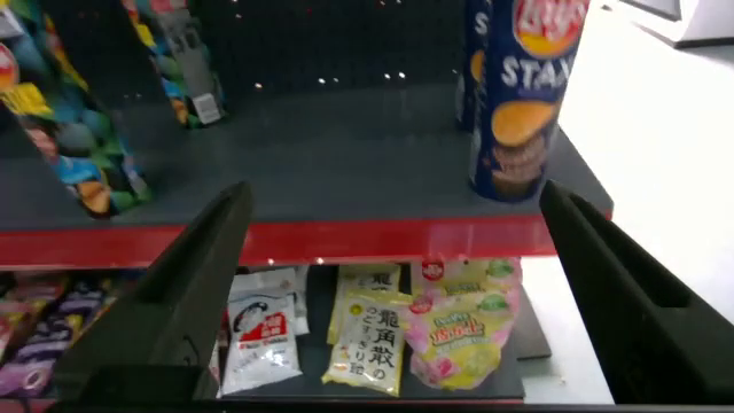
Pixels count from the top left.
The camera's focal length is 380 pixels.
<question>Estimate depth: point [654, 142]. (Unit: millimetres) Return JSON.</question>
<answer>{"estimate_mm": 1993}</answer>
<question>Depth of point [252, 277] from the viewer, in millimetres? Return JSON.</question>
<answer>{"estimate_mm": 760}</answer>
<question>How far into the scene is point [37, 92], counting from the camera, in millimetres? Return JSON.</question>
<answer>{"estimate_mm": 281}</answer>
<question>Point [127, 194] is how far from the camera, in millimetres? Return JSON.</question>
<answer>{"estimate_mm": 365}</answer>
